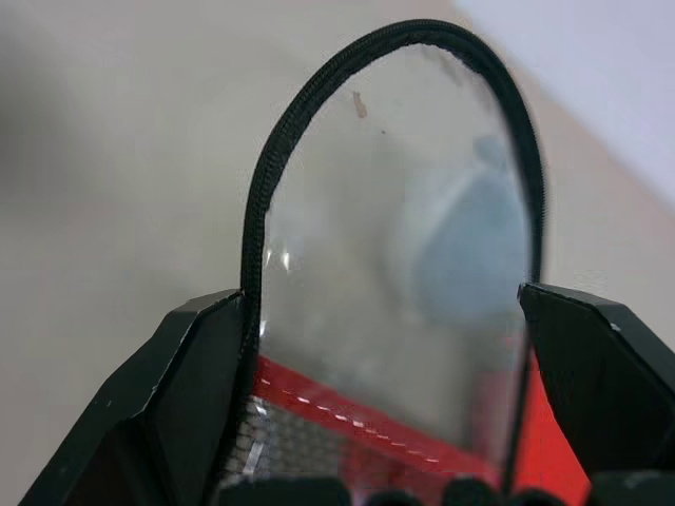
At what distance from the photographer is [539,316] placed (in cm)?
9.5

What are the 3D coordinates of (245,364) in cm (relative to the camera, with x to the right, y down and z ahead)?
(-2.2, 2.9, 10.7)

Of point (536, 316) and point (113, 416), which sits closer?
point (113, 416)

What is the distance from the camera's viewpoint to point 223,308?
8.4 cm

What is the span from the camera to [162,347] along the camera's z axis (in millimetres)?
68

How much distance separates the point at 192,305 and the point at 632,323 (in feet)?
0.265

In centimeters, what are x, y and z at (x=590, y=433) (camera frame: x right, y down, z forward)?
(4.7, 3.3, 7.5)

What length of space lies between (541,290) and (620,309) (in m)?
0.020

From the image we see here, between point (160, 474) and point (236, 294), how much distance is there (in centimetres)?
4.0

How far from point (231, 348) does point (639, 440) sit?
7.3 cm

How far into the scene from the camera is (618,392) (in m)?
0.067

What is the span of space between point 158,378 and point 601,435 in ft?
0.245

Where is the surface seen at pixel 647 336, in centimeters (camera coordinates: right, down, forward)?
(5.3, 1.4, 6.9)

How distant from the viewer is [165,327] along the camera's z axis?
0.237ft

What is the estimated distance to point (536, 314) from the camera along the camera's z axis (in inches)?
3.82

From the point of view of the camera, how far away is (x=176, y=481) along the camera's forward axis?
0.211ft

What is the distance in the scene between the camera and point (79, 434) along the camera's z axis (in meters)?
0.056

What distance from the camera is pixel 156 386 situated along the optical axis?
0.061 metres

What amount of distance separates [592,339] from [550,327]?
0.016 metres
